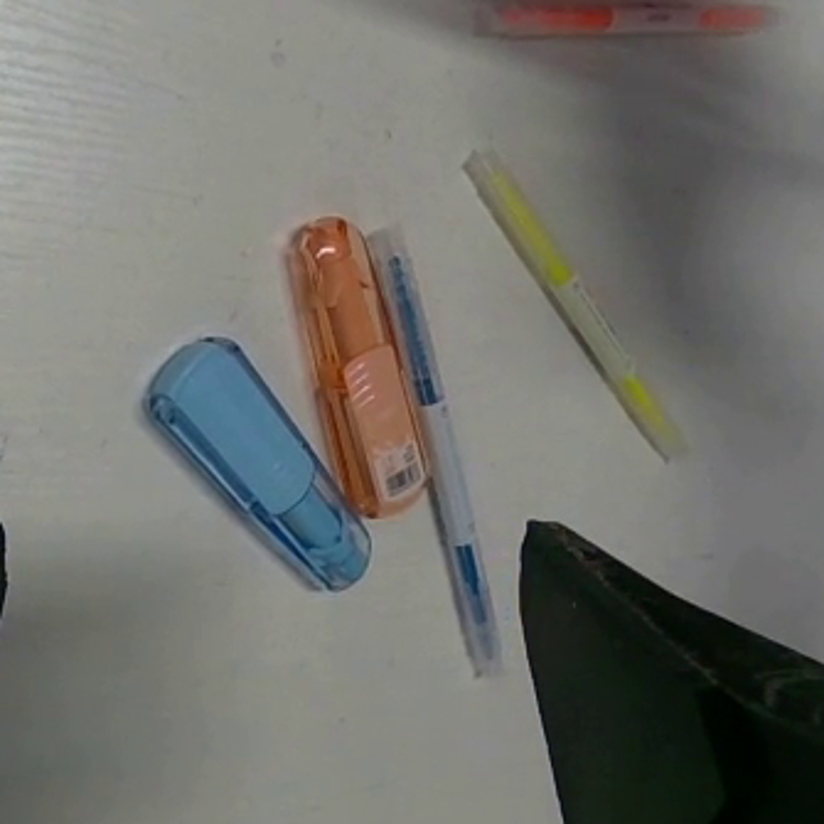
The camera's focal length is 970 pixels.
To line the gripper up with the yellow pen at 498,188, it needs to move 6.8 centimetres to the right.
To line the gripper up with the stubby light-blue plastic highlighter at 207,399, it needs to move 1.6 centimetres to the left.
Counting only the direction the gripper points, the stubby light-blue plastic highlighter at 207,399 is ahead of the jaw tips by 7.5 centimetres.
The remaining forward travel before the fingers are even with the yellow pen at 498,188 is 16.5 centimetres.
